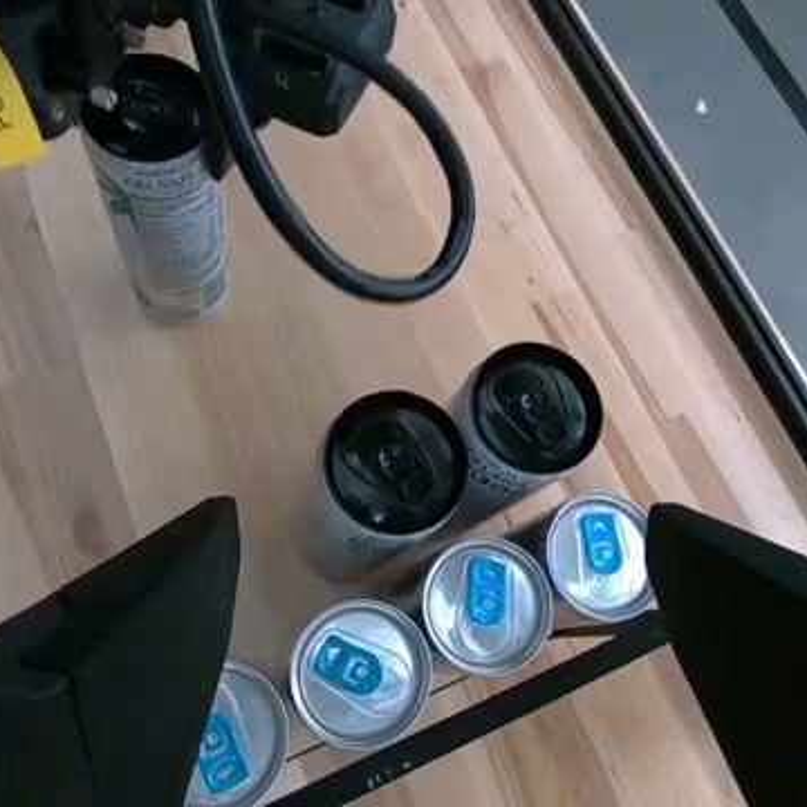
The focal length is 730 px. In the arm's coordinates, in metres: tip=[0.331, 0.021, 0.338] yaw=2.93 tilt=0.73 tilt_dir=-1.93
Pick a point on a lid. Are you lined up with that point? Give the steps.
Lid: at (485, 586)
Spot straight below the gripper: (359, 613)
Gap right in the picture ~ 0.048 m
Gap up in the picture ~ 0.011 m
Picture right, in the arm's axes = (cos(yaw), sin(yaw)) = (cos(2.93), sin(2.93)) = (-0.978, 0.210)
Picture up, in the arm's axes = (-sin(yaw), cos(yaw)) = (-0.210, -0.978)
Move = gap right * picture right + gap up * picture up = 0.048 * (-0.978, 0.210) + 0.011 * (-0.210, -0.978) = (-0.049, -0.001) m
Goal = tip + move = (0.331, 0.021) + (-0.049, -0.001) = (0.282, 0.020) m
Length of the move = sqrt((-0.049)**2 + (-0.001)**2) = 0.049 m
Lined up (within 0.02 m)? 0.049 >= 0.02, so no
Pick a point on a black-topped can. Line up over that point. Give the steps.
Black-topped can: at (525, 406)
Spot straight below the gripper: (359, 613)
Gap right in the picture ~ 0.062 m
Gap up in the picture ~ 0.078 m
Picture right, in the arm's axes = (cos(yaw), sin(yaw)) = (cos(2.93), sin(2.93)) = (-0.978, 0.210)
Picture up, in the arm's axes = (-sin(yaw), cos(yaw)) = (-0.210, -0.978)
Move = gap right * picture right + gap up * picture up = 0.062 * (-0.978, 0.210) + 0.078 * (-0.210, -0.978) = (-0.077, -0.063) m
Goal = tip + move = (0.331, 0.021) + (-0.077, -0.063) = (0.254, -0.042) m
Length of the move = sqrt((-0.077)**2 + (-0.063)**2) = 0.099 m
Lined up to begin with (within 0.02 m)? 0.099 >= 0.02, so no
